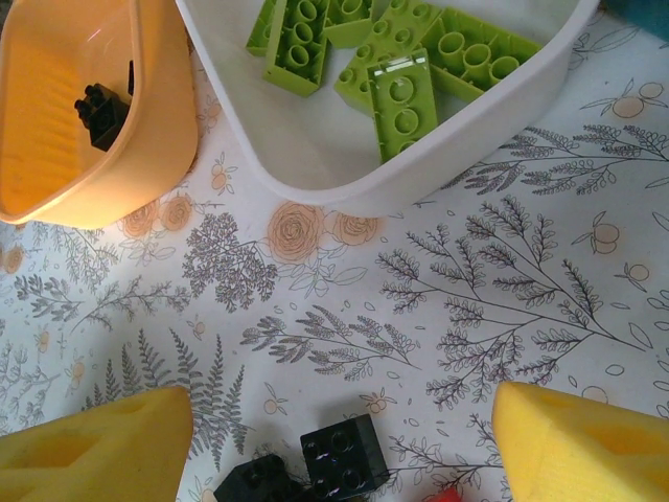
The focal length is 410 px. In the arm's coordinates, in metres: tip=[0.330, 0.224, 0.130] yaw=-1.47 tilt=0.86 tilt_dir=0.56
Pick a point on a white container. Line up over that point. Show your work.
White container: pixel (309, 146)
Where the gripper would land: (452, 390)
Gap right in the picture ≈ -0.070 m
Gap up in the picture ≈ 0.143 m
Picture right, in the arm's axes = (cos(yaw), sin(yaw)) = (cos(-1.47), sin(-1.47)) = (0.101, -0.995)
Picture up, in the arm's axes = (-sin(yaw), cos(yaw)) = (0.995, 0.101)
Move = gap right * picture right + gap up * picture up = -0.070 * (0.101, -0.995) + 0.143 * (0.995, 0.101) = (0.135, 0.084) m
New position = tip + move = (0.330, 0.224) + (0.135, 0.084) = (0.465, 0.308) m
Distance to move = sqrt(0.135^2 + 0.084^2) = 0.159 m
Already lined up (within 0.02 m)? 0.159 >= 0.02, so no
